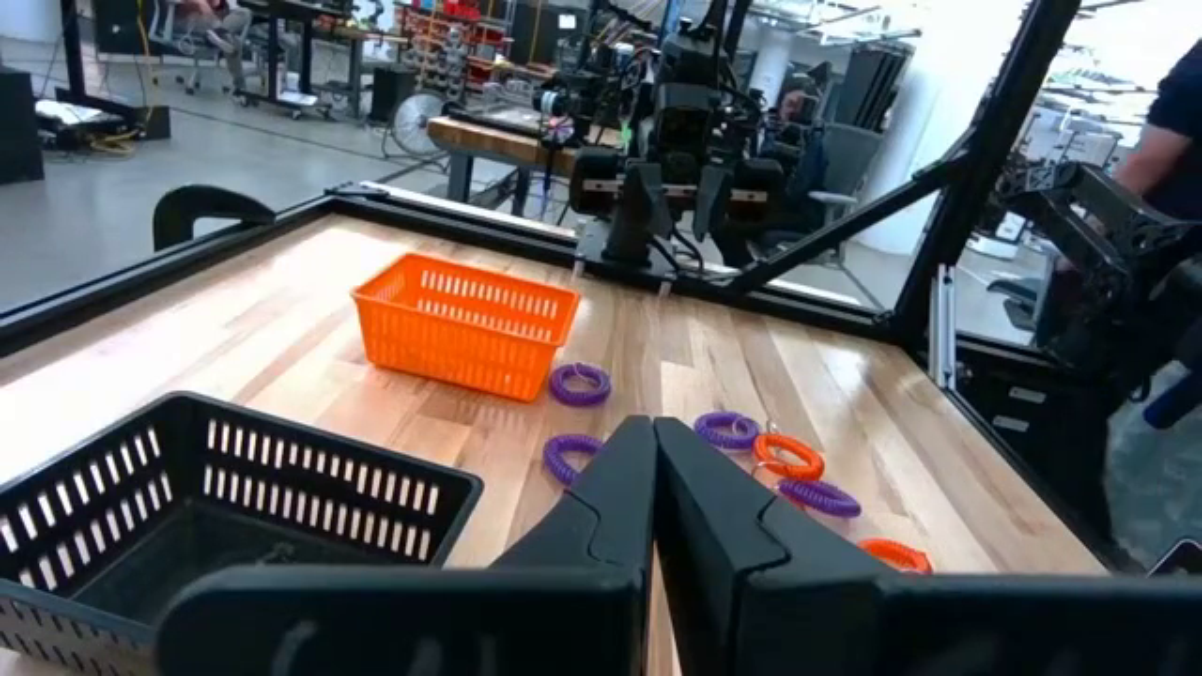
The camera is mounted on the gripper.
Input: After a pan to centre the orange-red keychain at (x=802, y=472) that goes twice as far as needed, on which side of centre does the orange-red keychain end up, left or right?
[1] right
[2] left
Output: 2
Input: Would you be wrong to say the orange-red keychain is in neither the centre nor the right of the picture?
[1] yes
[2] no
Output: 1
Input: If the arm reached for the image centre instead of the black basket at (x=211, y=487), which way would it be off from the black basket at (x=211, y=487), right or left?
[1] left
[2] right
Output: 2
